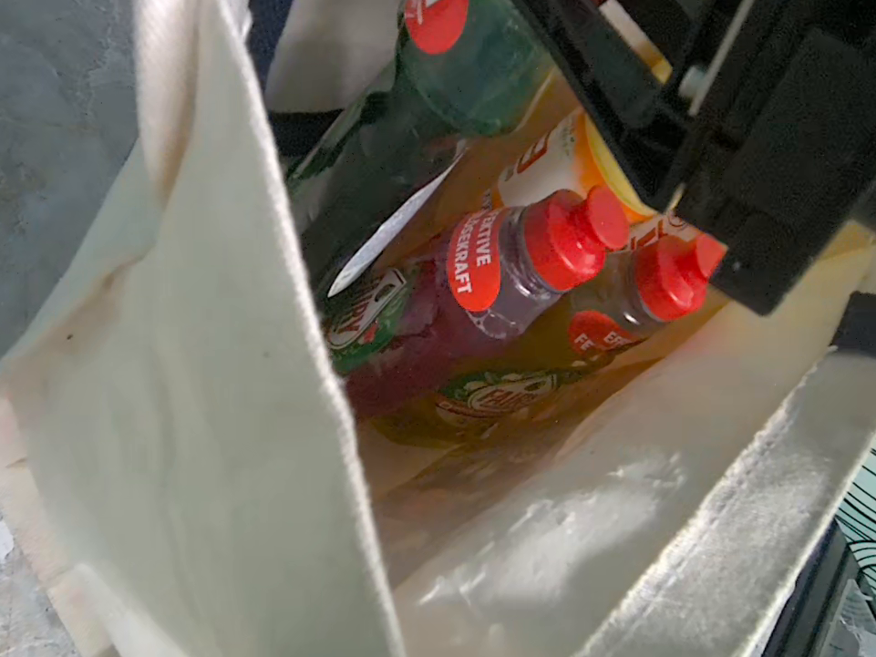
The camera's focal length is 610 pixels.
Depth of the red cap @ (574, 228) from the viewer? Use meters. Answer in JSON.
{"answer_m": 0.21}

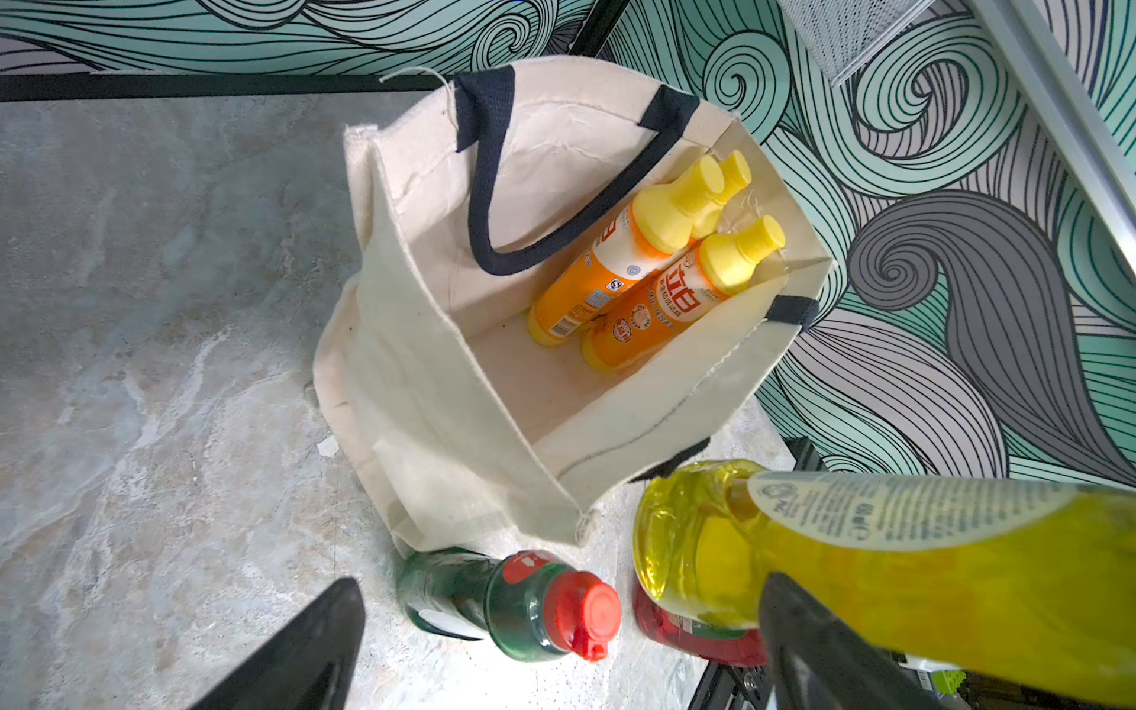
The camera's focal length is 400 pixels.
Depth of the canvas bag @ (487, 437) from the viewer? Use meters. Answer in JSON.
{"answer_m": 0.15}

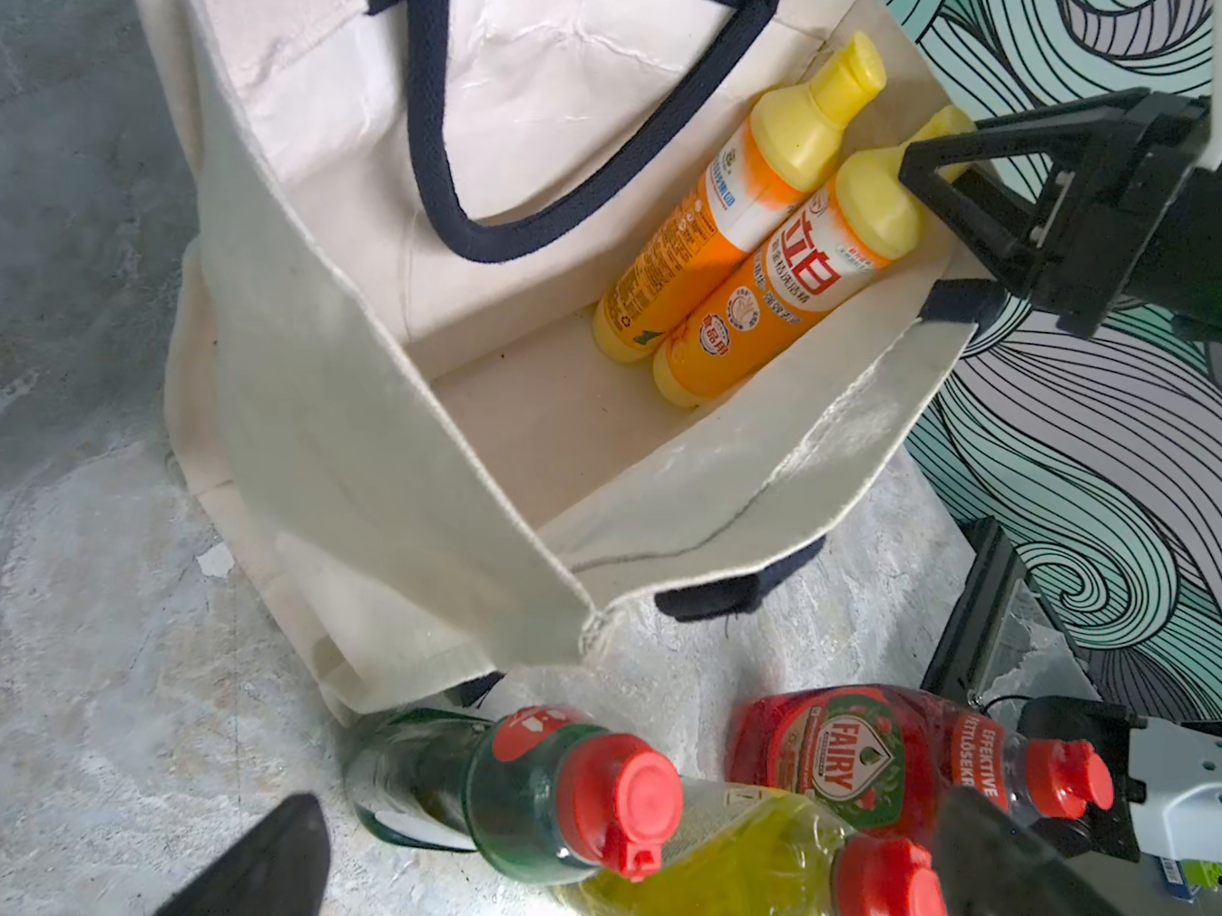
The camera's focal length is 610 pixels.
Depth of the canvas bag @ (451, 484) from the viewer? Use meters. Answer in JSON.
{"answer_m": 0.12}

